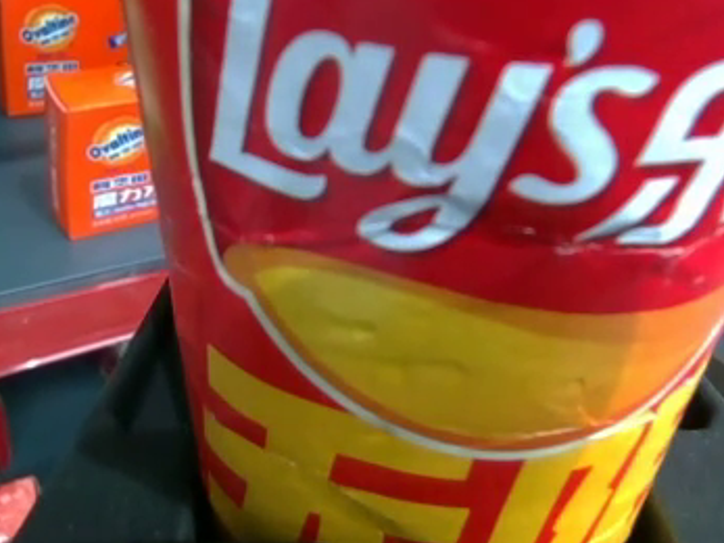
farther from viewpoint the point at (541, 126) vs the point at (109, 111):
point at (109, 111)
closer to camera (the point at (94, 63) vs the point at (368, 447)):
point at (368, 447)
more distant: the point at (147, 220) or the point at (689, 533):
point at (147, 220)
measured depth of the point at (282, 266) (inches):
2
distance between the point at (147, 220) and the point at (368, 447) (inches):
16
3D distance between the point at (282, 266) and the point at (689, 533) (inches):
2
the point at (94, 63) → the point at (541, 126) length (inches):
20
